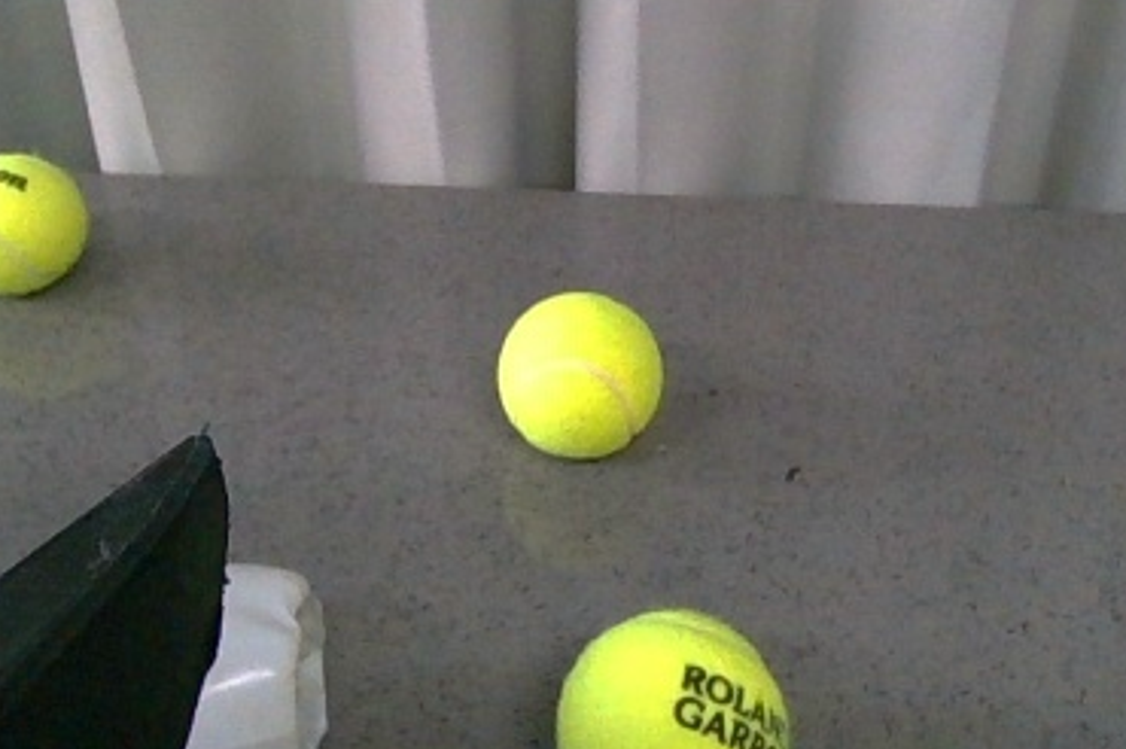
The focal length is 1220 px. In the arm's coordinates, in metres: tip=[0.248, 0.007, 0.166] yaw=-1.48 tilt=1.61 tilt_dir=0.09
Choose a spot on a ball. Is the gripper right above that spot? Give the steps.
Ball: pixel (677, 738)
Spot straight below the gripper: below the picture
Offset right in the picture ≈ 0.005 m
Offset up in the picture ≈ 0.148 m
Picture right, in the arm's axes = (cos(yaw), sin(yaw)) = (cos(-1.48), sin(-1.48)) = (0.091, -0.996)
Picture up, in the arm's axes = (-sin(yaw), cos(yaw)) = (0.996, 0.091)
Move = offset right · picture right + offset up · picture up = 0.005 · (0.091, -0.996) + 0.148 · (0.996, 0.091) = (0.148, 0.008) m
Goal = tip + move = (0.248, 0.007) + (0.148, 0.008) = (0.396, 0.015) m
Length of the move = √(0.148² + 0.008²) = 0.148 m
Lined up (within 0.02 m)? 0.148 ≥ 0.02, so no
